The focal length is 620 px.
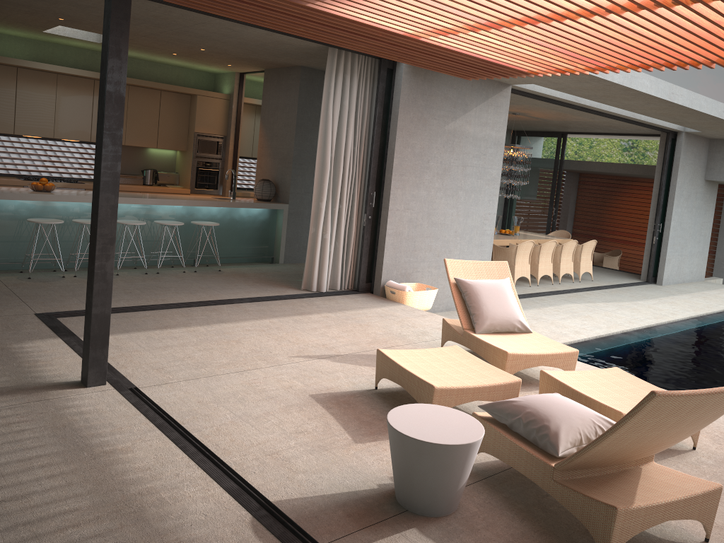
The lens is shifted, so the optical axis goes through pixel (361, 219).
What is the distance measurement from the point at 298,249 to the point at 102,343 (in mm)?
5615

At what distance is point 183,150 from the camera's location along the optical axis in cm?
1056

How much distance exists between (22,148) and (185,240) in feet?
10.4

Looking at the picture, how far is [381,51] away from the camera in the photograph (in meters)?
6.41

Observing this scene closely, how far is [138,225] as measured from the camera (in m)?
8.06

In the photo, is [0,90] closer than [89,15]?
No

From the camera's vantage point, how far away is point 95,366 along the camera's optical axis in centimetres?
400

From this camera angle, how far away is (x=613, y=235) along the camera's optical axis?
18781 millimetres

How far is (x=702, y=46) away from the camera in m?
4.87

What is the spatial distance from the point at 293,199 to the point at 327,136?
2.15 metres

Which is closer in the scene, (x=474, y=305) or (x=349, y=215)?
(x=474, y=305)

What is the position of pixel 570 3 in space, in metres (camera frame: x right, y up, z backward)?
(1.41, 1.45, -4.21)

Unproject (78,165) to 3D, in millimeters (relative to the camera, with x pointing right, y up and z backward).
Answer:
(-4540, 852, -9992)

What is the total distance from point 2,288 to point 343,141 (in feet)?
13.1

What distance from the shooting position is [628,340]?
26.6 feet

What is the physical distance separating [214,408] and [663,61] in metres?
4.83

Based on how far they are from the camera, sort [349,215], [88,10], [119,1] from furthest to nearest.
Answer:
[349,215], [88,10], [119,1]

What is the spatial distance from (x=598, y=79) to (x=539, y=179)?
8.81m

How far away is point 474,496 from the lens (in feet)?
10.3

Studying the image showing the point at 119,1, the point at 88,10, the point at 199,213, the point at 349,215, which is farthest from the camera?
the point at 199,213

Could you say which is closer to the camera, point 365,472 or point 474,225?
point 365,472

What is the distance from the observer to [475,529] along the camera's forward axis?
9.35 feet

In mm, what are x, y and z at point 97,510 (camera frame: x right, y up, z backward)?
(-1133, -1249, -2675)
